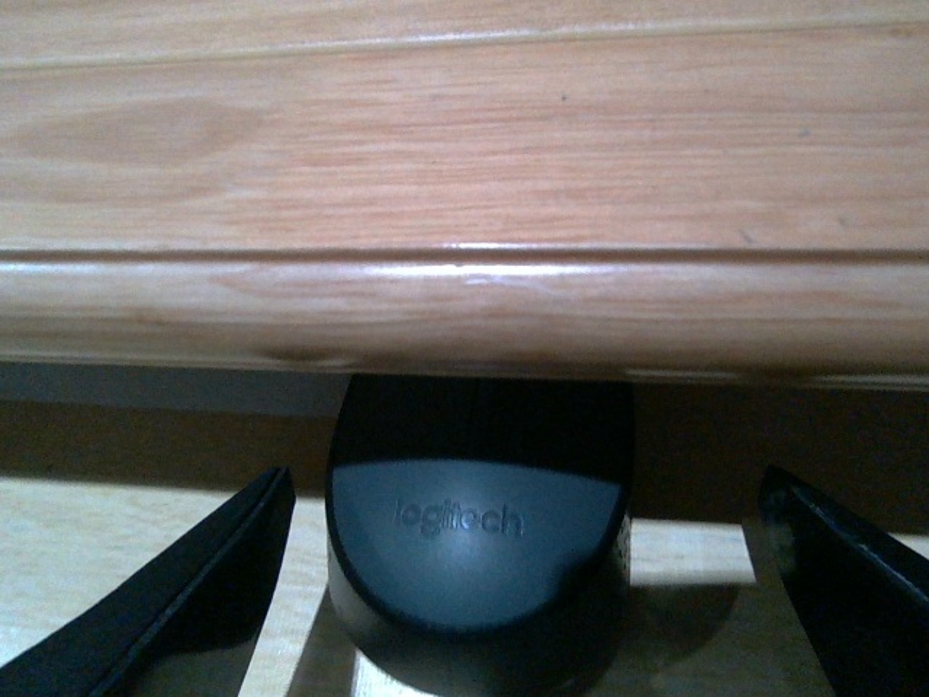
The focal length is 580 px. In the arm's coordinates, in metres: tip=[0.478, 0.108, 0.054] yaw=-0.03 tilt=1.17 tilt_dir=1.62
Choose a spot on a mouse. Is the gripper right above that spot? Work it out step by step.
Mouse: pixel (478, 536)
Going straight down, the gripper lands at: (510, 485)
Gap right in the picture ≈ -0.005 m
Gap up in the picture ≈ -0.009 m
Picture right, in the arm's axes = (cos(yaw), sin(yaw)) = (cos(-0.03), sin(-0.03)) = (1.000, -0.030)
Picture up, in the arm's axes = (-sin(yaw), cos(yaw)) = (0.030, 1.000)
Move = gap right · picture right + gap up · picture up = -0.005 · (1.000, -0.030) + (-0.009) · (0.030, 1.000) = (-0.005, -0.009) m
Target = tip + move = (0.478, 0.108) + (-0.005, -0.009) = (0.473, 0.099) m
Distance to move = √((-0.005)² + (-0.009)²) = 0.010 m
Lined up (within 0.02 m)? 0.010 < 0.02, so yes
